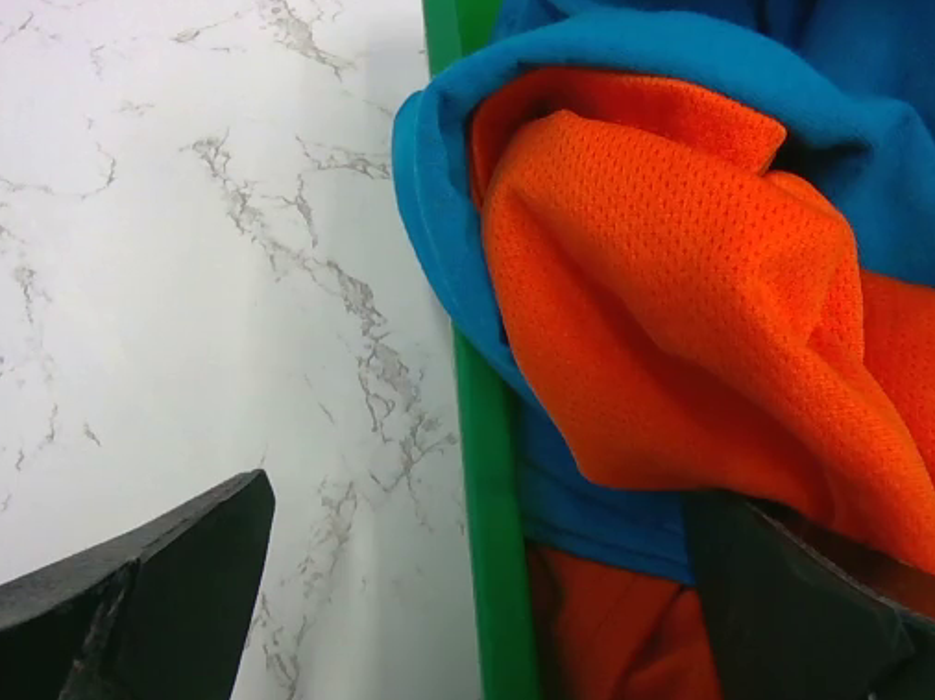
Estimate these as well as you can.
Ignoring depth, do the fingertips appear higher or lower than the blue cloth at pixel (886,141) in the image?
In the image, the fingertips appear lower than the blue cloth at pixel (886,141).
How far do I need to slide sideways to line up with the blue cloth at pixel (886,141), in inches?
Looks like 2.7 in right.
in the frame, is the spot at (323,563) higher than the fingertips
No.
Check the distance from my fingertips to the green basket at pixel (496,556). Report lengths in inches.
Looks like 0.8 in.
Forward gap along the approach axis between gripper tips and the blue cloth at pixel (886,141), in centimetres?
2.6 cm from the fingertips.
